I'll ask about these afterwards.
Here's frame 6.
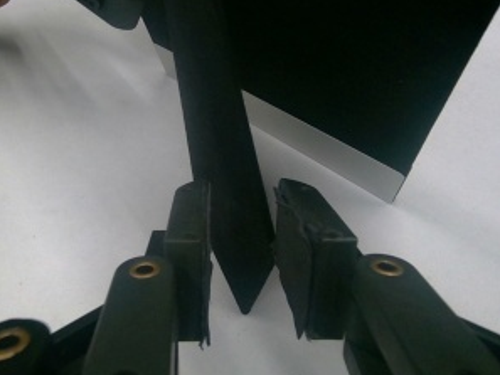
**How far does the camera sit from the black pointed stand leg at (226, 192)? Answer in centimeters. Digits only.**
10.8

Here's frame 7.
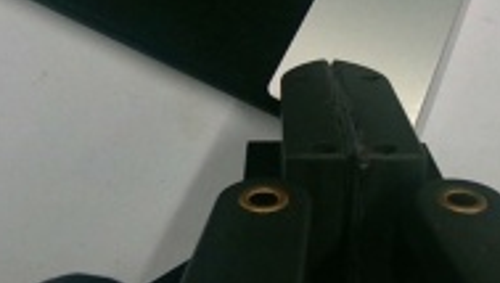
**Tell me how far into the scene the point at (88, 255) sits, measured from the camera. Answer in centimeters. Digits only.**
9.8

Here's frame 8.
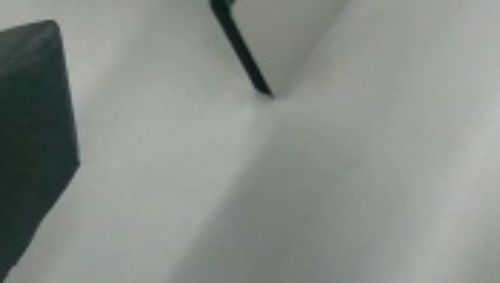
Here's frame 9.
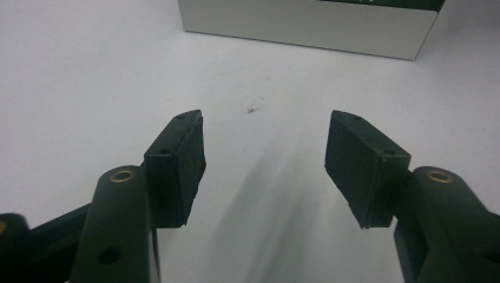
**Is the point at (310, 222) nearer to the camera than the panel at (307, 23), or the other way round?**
point at (310, 222)

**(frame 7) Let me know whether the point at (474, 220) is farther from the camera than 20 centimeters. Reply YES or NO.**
NO

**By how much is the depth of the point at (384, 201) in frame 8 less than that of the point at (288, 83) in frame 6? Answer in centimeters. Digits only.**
3.9

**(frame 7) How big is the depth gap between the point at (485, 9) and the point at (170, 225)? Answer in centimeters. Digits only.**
2.9

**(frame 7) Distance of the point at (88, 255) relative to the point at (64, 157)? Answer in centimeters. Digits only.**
1.8

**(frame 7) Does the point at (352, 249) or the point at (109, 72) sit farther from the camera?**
point at (109, 72)

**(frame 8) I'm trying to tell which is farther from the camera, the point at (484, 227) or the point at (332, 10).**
point at (332, 10)

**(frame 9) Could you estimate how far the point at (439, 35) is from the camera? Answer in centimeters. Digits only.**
16.7

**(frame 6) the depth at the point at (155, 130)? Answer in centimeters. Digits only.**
20.6

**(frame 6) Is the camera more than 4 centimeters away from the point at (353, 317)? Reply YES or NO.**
YES

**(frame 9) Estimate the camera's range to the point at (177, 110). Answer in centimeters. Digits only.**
15.7

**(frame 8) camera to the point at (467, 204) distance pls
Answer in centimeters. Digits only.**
11.9

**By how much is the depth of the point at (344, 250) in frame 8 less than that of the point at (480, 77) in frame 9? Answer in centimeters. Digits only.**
2.9

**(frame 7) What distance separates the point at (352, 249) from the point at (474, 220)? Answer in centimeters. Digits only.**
1.8

